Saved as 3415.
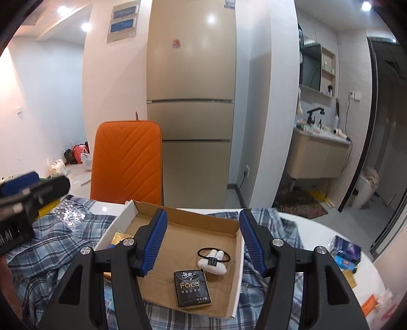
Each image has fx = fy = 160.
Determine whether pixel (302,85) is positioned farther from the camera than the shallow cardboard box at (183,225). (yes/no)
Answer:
yes
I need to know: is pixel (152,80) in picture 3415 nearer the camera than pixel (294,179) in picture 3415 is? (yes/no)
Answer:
yes
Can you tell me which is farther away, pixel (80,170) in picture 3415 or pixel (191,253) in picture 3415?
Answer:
pixel (80,170) in picture 3415
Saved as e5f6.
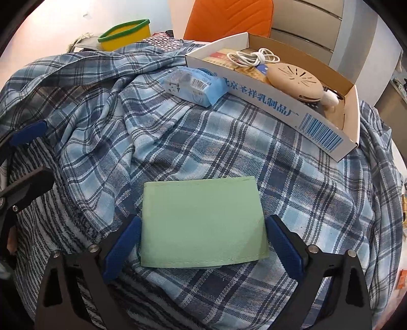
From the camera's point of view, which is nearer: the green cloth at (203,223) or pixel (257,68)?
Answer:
the green cloth at (203,223)
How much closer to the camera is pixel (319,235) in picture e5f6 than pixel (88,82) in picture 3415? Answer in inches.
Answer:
38.0 in
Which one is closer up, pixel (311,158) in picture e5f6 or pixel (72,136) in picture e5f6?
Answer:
pixel (311,158) in picture e5f6
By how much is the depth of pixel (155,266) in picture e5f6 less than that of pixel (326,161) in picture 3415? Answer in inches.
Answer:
39.9 in
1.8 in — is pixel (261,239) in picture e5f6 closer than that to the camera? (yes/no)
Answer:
no
